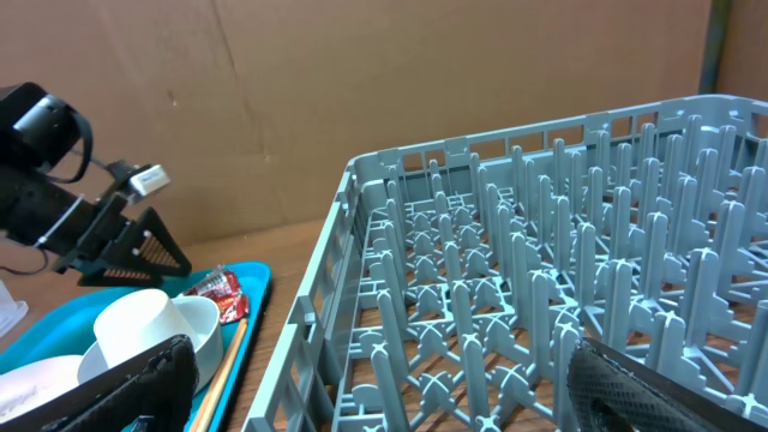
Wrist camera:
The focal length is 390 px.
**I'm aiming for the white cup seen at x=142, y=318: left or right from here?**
Left

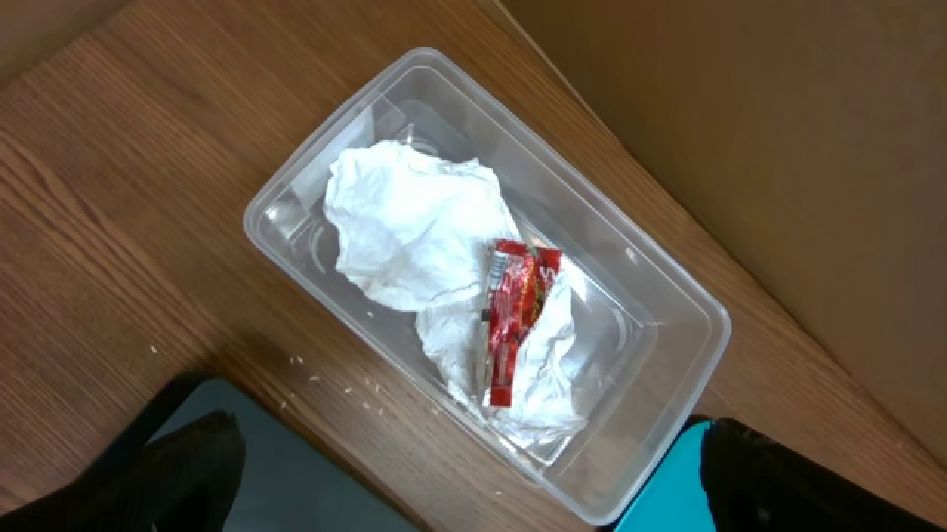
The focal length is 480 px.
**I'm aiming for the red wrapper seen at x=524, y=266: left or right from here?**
Right

